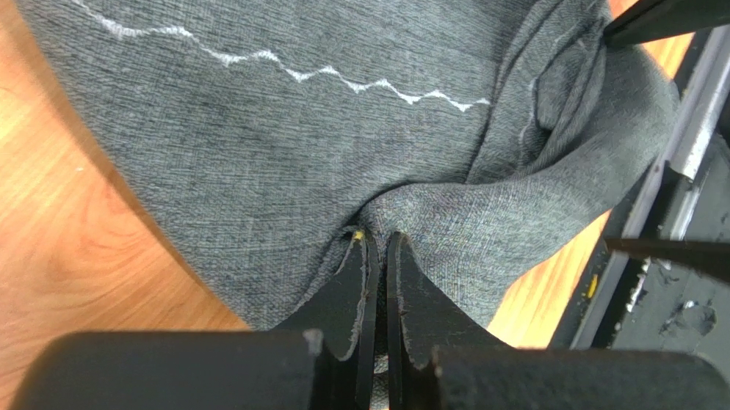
- Which has the larger distance to the camera, the rumpled grey napkin near (x=273, y=61) or the surface at (x=723, y=388)?
- The rumpled grey napkin near (x=273, y=61)
- Estimate how far from the lens the surface at (x=397, y=196) is. Measure in m. A rough figure will do.
- 0.15 m
- Give me the depth of the surface at (x=614, y=154). Measure in m. A rough figure will do.
- 0.18 m
- Tell me how far it is between the rumpled grey napkin near (x=273, y=61) and the surface at (x=352, y=189). Measure in m. A rough figure will do.
- 0.05 m
- Order the surface at (x=243, y=112) and the surface at (x=521, y=80) by distance to the camera: which is closest?
- The surface at (x=243, y=112)
- Report the depth value at the surface at (x=123, y=116). Measure in m. A rough figure will do.
- 0.12 m
- Estimate, in the real 3D scene, the distance from the surface at (x=521, y=80) to the surface at (x=723, y=388). Measure in m. A rough figure will do.
- 0.17 m
